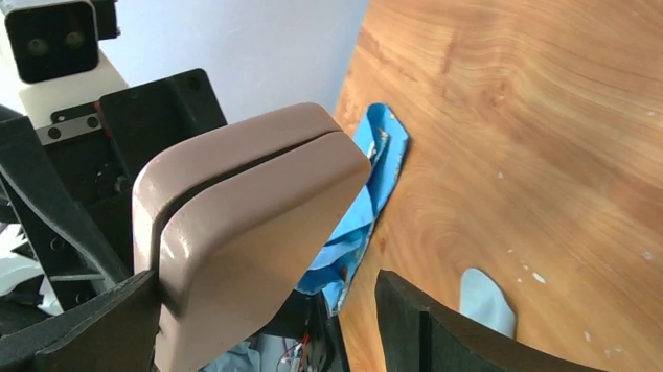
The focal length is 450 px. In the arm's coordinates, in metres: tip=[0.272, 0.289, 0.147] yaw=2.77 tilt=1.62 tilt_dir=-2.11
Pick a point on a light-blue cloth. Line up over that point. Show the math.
Light-blue cloth: at (380, 136)
Going straight down, the gripper lands at: (600, 354)
Error right in the picture: about -0.076 m
Error up in the picture: about 0.307 m
Picture right, in the arm's axes = (cos(yaw), sin(yaw)) = (cos(2.77), sin(2.77)) = (-0.932, 0.363)
Picture up, in the arm's axes = (-sin(yaw), cos(yaw)) = (-0.363, -0.932)
Move = error right * picture right + error up * picture up = -0.076 * (-0.932, 0.363) + 0.307 * (-0.363, -0.932) = (-0.041, -0.314) m
Target = tip + move = (0.272, 0.289) + (-0.041, -0.314) = (0.231, -0.025) m
Distance to move = sqrt((-0.041)^2 + (-0.314)^2) = 0.317 m
Lined up before moving (within 0.02 m)? 0.317 >= 0.02, so no
